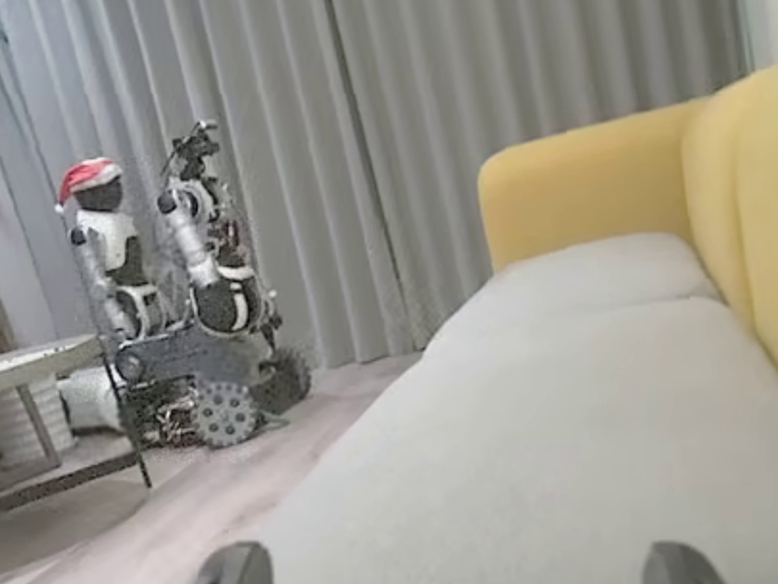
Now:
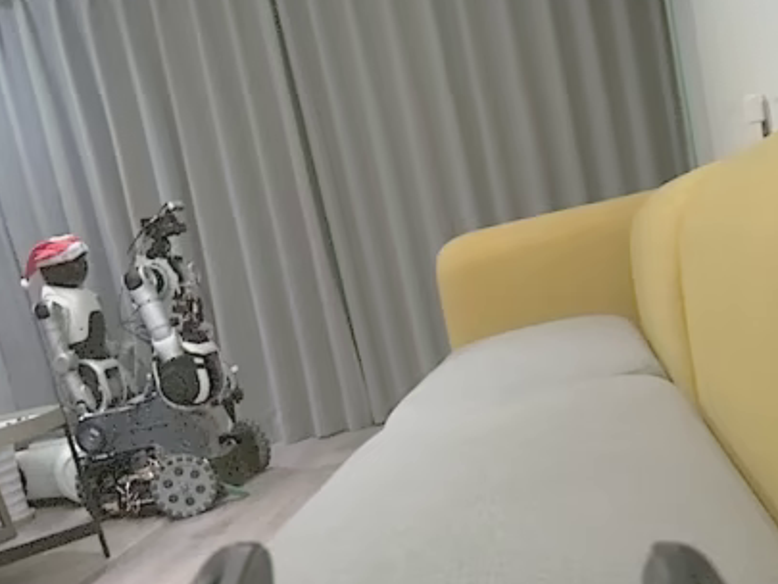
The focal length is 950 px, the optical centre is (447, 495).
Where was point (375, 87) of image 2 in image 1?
out of view
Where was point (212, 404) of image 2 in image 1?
[250, 330]
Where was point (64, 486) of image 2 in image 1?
[106, 415]
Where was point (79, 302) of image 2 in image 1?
[115, 227]
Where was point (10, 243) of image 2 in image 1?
[44, 167]
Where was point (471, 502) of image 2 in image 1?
[512, 440]
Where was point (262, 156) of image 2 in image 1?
[296, 70]
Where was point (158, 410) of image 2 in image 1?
[196, 337]
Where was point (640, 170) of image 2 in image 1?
[694, 75]
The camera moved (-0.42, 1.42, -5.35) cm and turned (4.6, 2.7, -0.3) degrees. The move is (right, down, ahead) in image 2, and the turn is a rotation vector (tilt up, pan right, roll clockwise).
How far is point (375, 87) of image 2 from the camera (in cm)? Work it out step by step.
Match in image 1: out of view, so can't triangulate
Depth by eye ~ 361.1 cm
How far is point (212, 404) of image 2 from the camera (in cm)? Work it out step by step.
Match in image 1: (250, 330)
Lens distortion: small
Without the rotation = (250, 330) rotated by (-4.6, -2.7, 0.3) degrees = (206, 405)
Disparity in x = 206 - 212 = -6 px, too small to triangulate
Depth by eye ~ 319.1 cm
